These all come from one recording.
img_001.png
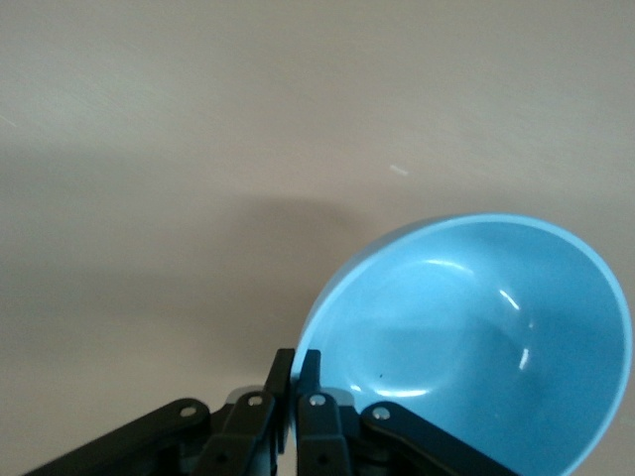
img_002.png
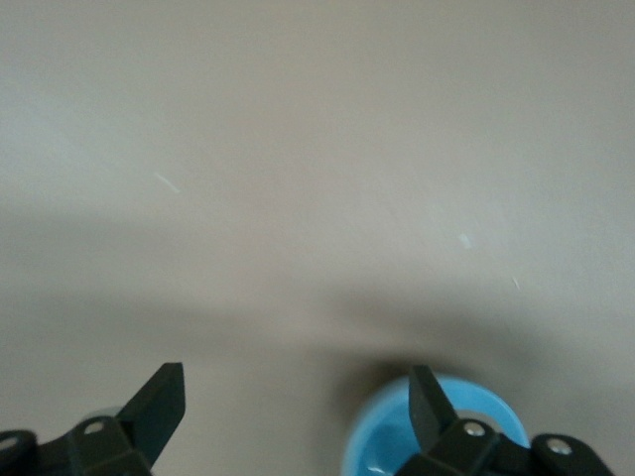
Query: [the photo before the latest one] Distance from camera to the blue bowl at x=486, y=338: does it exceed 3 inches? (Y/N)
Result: Y
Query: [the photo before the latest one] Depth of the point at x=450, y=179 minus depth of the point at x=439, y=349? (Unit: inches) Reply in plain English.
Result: Subtracting the depth of the point at x=439, y=349 from that of the point at x=450, y=179 gives 3.0 inches.
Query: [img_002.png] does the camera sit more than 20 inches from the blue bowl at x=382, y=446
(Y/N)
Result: N
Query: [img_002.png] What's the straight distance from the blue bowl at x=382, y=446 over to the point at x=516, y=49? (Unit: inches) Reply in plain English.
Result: The direct distance between the blue bowl at x=382, y=446 and the point at x=516, y=49 works out to 13.0 inches.
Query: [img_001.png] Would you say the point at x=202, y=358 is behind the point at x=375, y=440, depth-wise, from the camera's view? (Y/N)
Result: Y
